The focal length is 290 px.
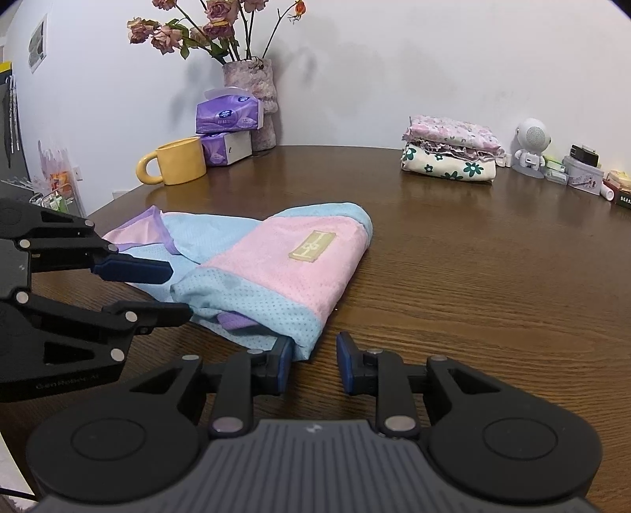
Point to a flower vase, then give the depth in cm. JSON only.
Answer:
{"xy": [262, 78], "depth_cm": 59.1}

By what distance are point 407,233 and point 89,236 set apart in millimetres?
282

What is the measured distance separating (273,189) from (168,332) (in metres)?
0.295

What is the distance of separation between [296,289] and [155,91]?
1.041 metres

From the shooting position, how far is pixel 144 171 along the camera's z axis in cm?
48.6

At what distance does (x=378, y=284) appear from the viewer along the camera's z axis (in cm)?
22.7

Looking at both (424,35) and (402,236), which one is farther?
(424,35)

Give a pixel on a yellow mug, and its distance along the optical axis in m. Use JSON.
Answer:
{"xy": [178, 162], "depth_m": 0.492}

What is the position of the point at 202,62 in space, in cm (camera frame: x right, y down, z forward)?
(-34.6, -62.7, 69.0)

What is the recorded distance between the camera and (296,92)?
67.1 centimetres

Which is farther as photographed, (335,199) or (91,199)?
(91,199)

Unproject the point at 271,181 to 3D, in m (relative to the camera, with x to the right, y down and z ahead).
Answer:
(-0.073, -0.142, 0.468)

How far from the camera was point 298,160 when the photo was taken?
1.904 feet

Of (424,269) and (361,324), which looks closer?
(361,324)

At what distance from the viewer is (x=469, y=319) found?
18.6cm

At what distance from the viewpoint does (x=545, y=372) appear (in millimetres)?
137

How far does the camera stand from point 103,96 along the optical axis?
0.865 meters

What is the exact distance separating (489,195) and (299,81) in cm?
55.1

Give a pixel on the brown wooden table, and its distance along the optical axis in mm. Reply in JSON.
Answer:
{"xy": [473, 276], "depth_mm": 225}

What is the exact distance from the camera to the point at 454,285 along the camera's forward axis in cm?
21.8
